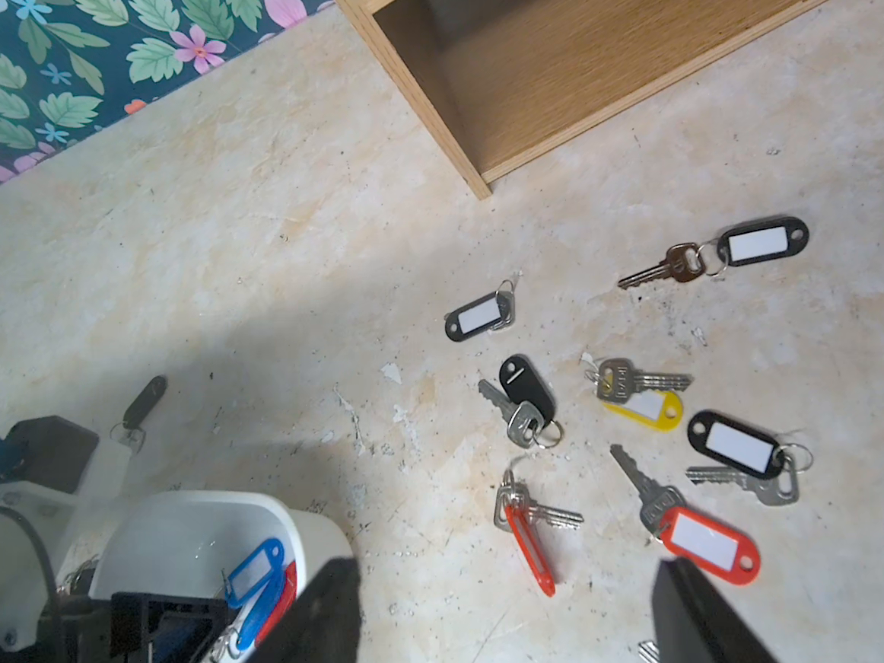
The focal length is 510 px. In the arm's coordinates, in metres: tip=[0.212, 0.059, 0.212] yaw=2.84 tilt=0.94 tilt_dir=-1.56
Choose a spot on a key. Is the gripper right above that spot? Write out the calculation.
Key: at (684, 266)
Spot straight below the gripper: (642, 556)
Error right in the image ≈ 0.040 m
Error up in the image ≈ 0.153 m
Image right, in the arm's axes = (cos(yaw), sin(yaw)) = (cos(2.84), sin(2.84)) = (-0.955, 0.297)
Image up, in the arm's axes = (-sin(yaw), cos(yaw)) = (-0.297, -0.955)
Move = error right × image right + error up × image up = 0.040 × (-0.955, 0.297) + 0.153 × (-0.297, -0.955) = (-0.084, -0.134) m
Goal = tip + move = (0.212, 0.059) + (-0.084, -0.134) = (0.128, -0.075) m
Length of the move = √((-0.084)² + (-0.134)²) = 0.158 m
Lined up (within 0.02 m)? 0.158 ≥ 0.02, so no
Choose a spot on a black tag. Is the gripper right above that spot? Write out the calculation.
Black tag: at (522, 384)
Spot straight below the gripper: (642, 556)
Error right in the image ≈ -0.064 m
Error up in the image ≈ 0.091 m
Image right, in the arm's axes = (cos(yaw), sin(yaw)) = (cos(2.84), sin(2.84)) = (-0.955, 0.297)
Image up, in the arm's axes = (-sin(yaw), cos(yaw)) = (-0.297, -0.955)
Move = error right × image right + error up × image up = -0.064 × (-0.955, 0.297) + 0.091 × (-0.297, -0.955) = (0.034, -0.106) m
Goal = tip + move = (0.212, 0.059) + (0.034, -0.106) = (0.246, -0.047) m
Length of the move = √(0.034² + (-0.106)²) = 0.111 m
Lined up (within 0.02 m)? 0.111 ≥ 0.02, so no
